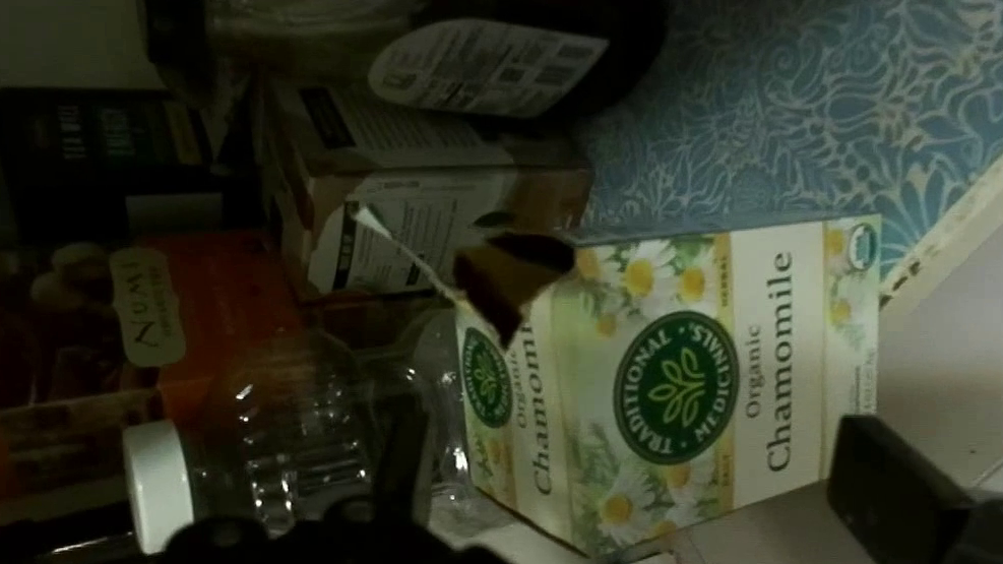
**To move the orange Numi box located at (x=126, y=336) farther from the frame's centre, would a left or right pan of the camera help?**
right

**If the white cap located at (x=161, y=488) were shoved to the right across the picture, would it head toward the edge or the middle?**
the middle

